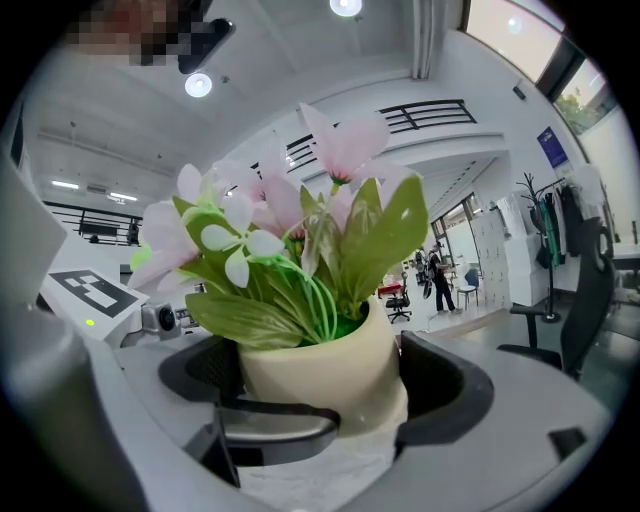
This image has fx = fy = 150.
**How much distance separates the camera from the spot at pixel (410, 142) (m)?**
1.54 m

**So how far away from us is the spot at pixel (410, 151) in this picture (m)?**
1.60 m

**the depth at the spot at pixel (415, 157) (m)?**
1.58 m

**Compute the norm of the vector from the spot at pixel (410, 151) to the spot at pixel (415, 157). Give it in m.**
0.11 m

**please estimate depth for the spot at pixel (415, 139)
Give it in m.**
1.50 m

